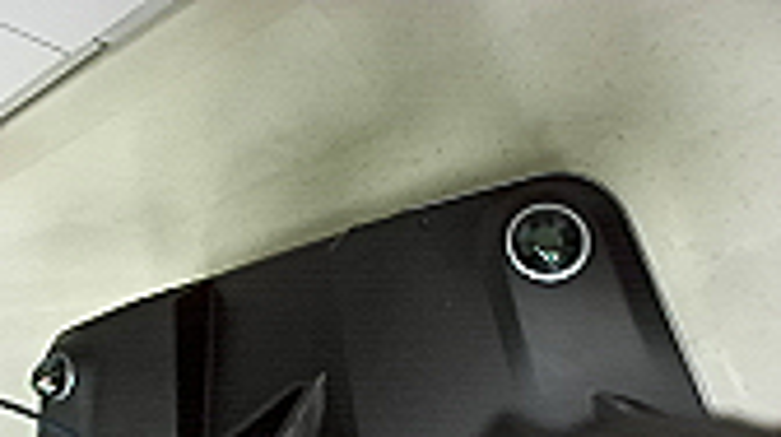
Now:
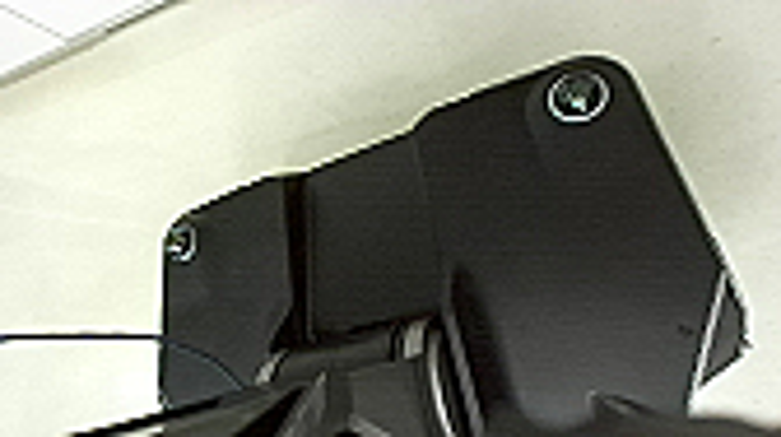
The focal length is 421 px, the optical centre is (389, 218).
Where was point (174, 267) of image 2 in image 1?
[50, 406]
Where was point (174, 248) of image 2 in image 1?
[45, 386]
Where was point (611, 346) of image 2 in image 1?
out of view
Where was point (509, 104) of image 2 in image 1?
[450, 238]
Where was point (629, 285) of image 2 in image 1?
out of view
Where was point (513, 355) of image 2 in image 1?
out of view
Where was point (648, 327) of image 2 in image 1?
out of view
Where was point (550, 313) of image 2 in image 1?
out of view
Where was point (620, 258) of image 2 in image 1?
out of view
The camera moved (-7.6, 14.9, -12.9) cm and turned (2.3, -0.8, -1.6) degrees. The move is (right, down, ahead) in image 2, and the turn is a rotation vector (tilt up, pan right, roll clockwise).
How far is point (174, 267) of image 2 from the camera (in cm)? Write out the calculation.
In image 1: (50, 406)
Lens distortion: small
Corrected for the turn = (50, 406) rotated by (-2.3, 0.8, 1.6) degrees = (48, 415)
Parallax in y = 415 − 267 = 148 px
Pixels from centre = 415 − 218 = 197 px
Depth = (focal length × move down − pixels from centre × move ahead) / parallax = (421 × 14.9 − 197 × (-12.9)) / 148 = (6272.9 − (-2541.3)) / 148 = 8814.2 / 148 = 59.6 cm
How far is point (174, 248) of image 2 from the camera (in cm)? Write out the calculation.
In image 1: (45, 386)
Lens distortion: small
Corrected for the turn = (45, 386) rotated by (-2.3, 0.8, 1.6) degrees = (44, 394)
Parallax in y = 394 − 248 = 146 px
Pixels from centre = 394 − 218 = 176 px
Depth = (focal length × move down − pixels from centre × move ahead) / parallax = (421 × 14.9 − 176 × (-12.9)) / 146 = (6272.9 − (-2270.4)) / 146 = 8543.3 / 146 = 58.5 cm
